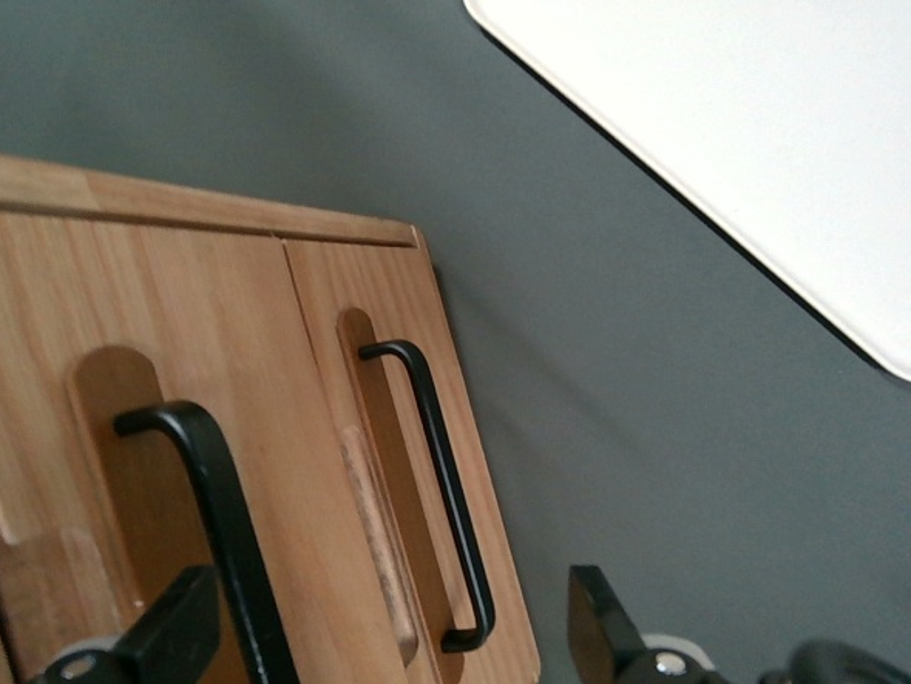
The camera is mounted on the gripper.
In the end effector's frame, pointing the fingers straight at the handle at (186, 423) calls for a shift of 6 centimeters left and 4 centimeters up.
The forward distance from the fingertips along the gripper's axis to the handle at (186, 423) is 2 centimeters.
